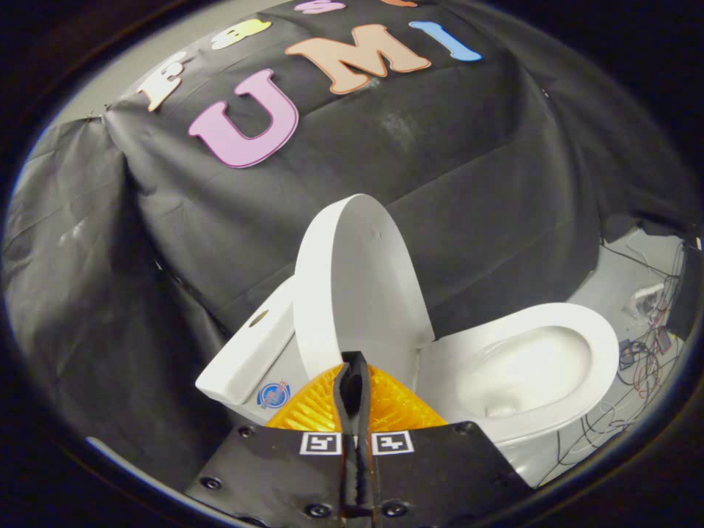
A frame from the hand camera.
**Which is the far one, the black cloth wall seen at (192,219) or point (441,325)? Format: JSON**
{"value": "point (441,325)"}

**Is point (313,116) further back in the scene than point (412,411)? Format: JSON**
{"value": true}

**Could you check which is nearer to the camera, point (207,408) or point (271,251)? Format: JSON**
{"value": "point (207,408)"}

